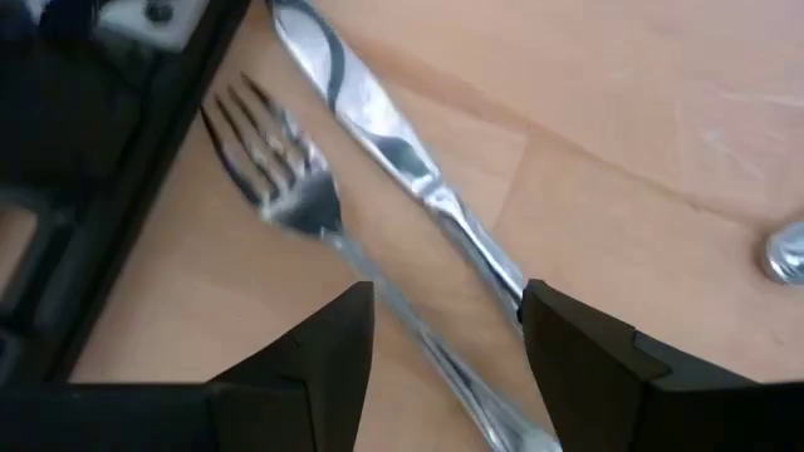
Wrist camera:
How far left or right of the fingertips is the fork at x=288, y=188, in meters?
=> 0.054 m to the left.
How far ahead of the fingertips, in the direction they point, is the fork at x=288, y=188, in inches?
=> 2.1 in in the pointing direction.
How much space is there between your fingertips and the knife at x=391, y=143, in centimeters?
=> I'd put it at 7.0 cm.
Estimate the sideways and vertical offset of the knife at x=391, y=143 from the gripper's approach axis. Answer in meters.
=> You'd move 0.016 m to the left and 0.033 m up.
